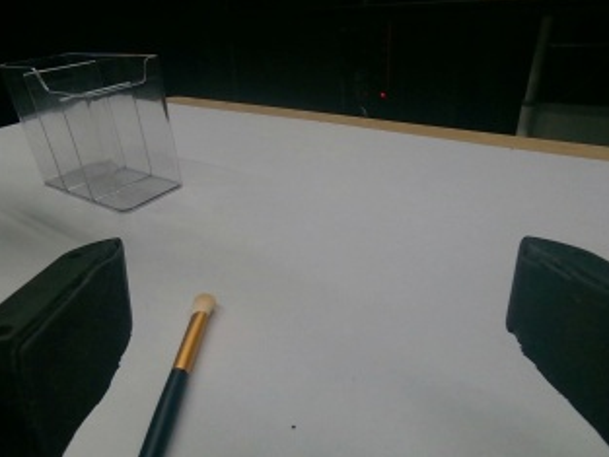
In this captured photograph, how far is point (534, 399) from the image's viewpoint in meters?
0.15

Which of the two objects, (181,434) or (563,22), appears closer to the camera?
(181,434)

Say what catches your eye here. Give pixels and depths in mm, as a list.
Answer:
- white table (374,236): 260 mm

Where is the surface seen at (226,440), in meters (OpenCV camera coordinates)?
(-0.027, 0.074, 0.145)

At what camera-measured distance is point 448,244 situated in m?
0.25

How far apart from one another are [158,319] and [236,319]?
0.126 feet

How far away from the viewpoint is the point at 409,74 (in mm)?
1839

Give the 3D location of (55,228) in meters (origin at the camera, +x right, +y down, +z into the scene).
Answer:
(-0.176, 0.000, 0.288)

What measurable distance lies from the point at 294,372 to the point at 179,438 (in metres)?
0.05

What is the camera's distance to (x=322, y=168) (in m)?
0.36

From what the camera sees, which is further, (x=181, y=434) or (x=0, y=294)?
(x=0, y=294)

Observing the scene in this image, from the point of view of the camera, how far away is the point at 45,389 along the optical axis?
59 mm

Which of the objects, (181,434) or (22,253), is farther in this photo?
(22,253)

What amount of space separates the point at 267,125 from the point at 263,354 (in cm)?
35.0

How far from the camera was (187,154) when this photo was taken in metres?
0.41

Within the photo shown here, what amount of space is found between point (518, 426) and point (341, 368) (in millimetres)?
63

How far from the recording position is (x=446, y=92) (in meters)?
1.71

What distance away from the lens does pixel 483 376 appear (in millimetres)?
165
